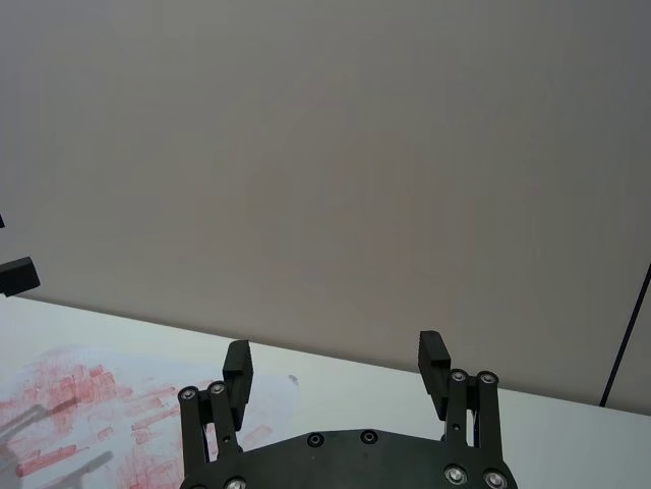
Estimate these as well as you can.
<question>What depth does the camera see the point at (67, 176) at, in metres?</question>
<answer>0.468</answer>
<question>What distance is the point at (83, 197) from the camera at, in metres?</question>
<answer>0.474</answer>
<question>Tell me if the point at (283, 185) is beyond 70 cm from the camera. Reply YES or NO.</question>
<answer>NO</answer>
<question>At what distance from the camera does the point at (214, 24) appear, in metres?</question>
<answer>0.348</answer>
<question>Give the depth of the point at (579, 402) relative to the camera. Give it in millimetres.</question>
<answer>376</answer>
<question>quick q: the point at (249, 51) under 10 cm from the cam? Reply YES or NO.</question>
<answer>NO</answer>
